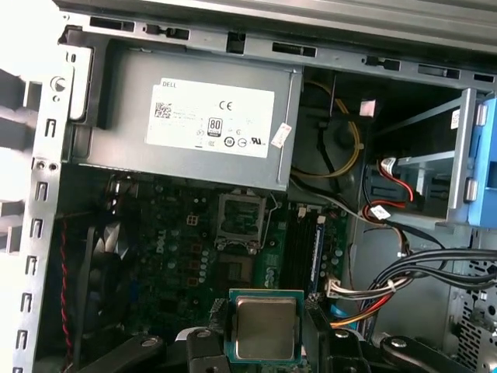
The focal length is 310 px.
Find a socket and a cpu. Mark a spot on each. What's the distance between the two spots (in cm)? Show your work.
Socket: at (240, 215), depth ≈ 34.0 cm
Cpu: at (264, 326), depth ≈ 15.1 cm
Gap in the image plane ≈ 4.3 cm
Depth gap = 34.0 - 15.1 = 18.9 cm
Straight-line distance = √(gap in the image plane² + depth gap²) = √(4.3² + 18.9²) = 19.4 cm
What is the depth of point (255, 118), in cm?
19.7
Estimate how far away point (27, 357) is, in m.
0.182
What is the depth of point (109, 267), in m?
0.232
